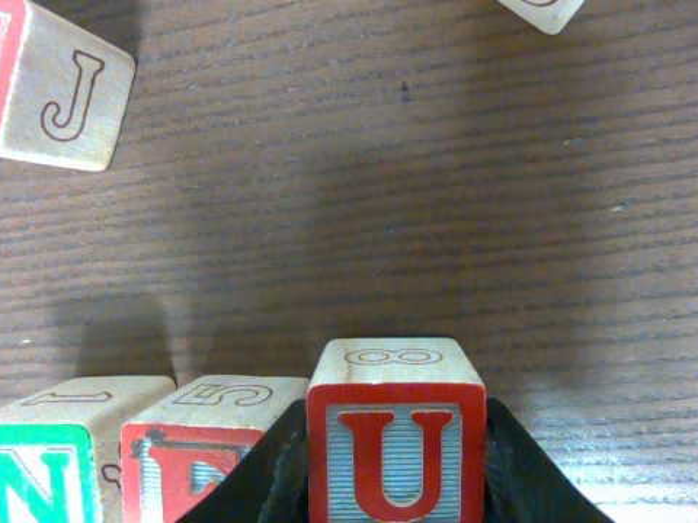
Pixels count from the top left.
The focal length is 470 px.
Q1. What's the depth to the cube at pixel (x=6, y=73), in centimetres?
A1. The cube at pixel (x=6, y=73) sits about 9.1 centimetres away.

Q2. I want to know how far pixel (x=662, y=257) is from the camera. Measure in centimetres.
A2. About 9.7 centimetres.

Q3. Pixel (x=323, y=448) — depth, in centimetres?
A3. I'd estimate 7.9 centimetres.

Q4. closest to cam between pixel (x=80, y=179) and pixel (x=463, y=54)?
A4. Pixel (x=463, y=54), by the look of it.

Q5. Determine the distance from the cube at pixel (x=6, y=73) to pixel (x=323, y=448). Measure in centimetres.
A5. They're about 8.9 centimetres apart.

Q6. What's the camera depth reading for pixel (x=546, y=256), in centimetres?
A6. Pixel (x=546, y=256) sits about 10.2 centimetres away.

